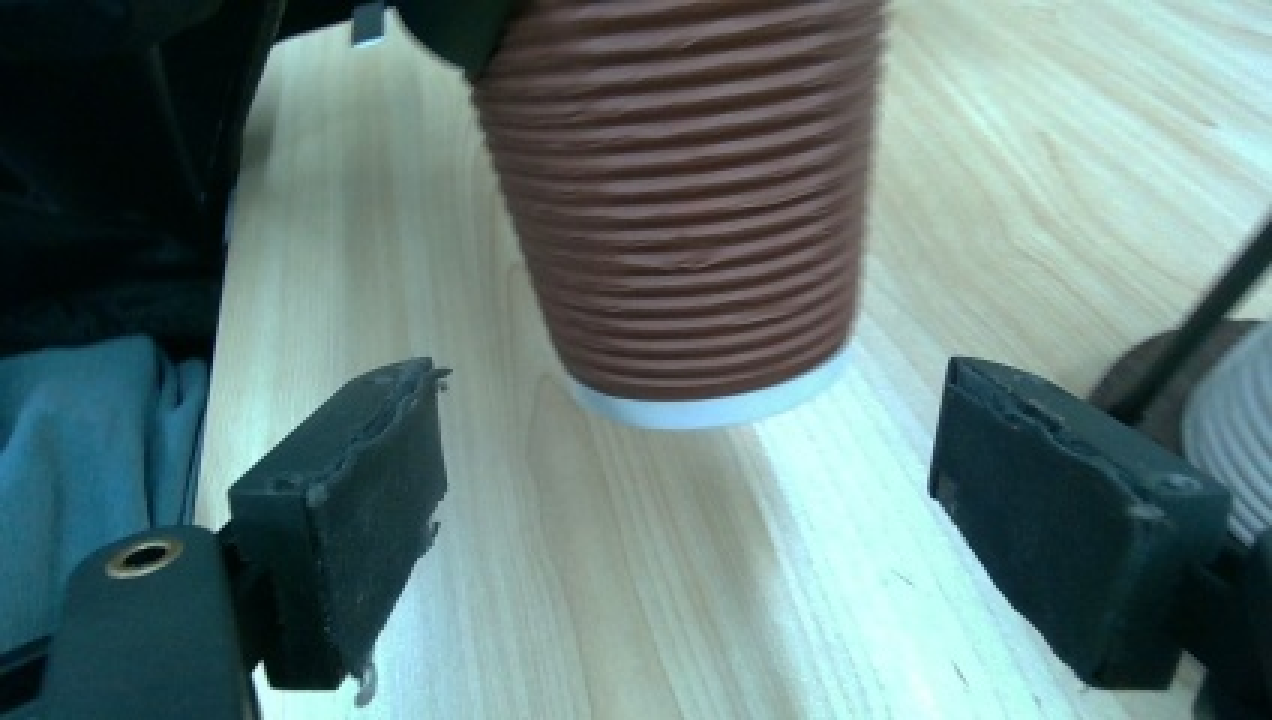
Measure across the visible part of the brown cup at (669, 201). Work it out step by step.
Real size: about 5.8 cm
Endpoints: (508, 201), (865, 201)
Apparent size = 865 - 508 = 357 px
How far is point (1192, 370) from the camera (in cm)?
18.7
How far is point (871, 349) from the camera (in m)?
0.22
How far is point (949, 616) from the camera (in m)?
0.17
